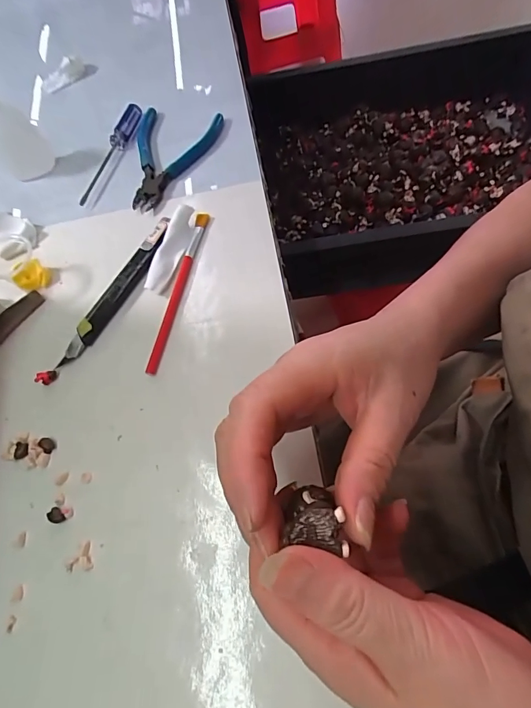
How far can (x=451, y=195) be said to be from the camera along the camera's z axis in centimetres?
63.8

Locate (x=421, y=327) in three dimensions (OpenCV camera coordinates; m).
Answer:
(0.079, -0.013, 0.213)

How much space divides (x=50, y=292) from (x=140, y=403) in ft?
0.44

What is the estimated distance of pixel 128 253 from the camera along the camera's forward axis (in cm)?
33.7

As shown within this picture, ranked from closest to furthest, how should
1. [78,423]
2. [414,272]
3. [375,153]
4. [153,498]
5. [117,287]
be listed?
[153,498] < [78,423] < [117,287] < [414,272] < [375,153]

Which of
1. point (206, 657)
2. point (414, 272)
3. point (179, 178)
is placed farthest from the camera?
point (414, 272)

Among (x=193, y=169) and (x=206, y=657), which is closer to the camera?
(x=206, y=657)

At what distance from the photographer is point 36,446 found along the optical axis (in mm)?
279

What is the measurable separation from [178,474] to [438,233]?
45.7cm

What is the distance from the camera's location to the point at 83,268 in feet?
1.12

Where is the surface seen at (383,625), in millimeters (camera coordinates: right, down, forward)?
(38, 88, 136)

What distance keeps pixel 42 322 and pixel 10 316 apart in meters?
0.03

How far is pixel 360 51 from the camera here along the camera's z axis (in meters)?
2.10

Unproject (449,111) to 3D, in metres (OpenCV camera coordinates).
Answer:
(0.341, -0.449, 0.781)

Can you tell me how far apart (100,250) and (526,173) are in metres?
0.69

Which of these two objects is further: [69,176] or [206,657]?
[69,176]

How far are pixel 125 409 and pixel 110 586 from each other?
106mm

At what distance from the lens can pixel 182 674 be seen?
21.7 centimetres

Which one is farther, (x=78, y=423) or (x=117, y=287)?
(x=117, y=287)

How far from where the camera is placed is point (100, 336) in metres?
0.31

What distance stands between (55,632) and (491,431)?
32.9 cm

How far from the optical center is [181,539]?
0.809 feet

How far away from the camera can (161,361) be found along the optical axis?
29.5cm
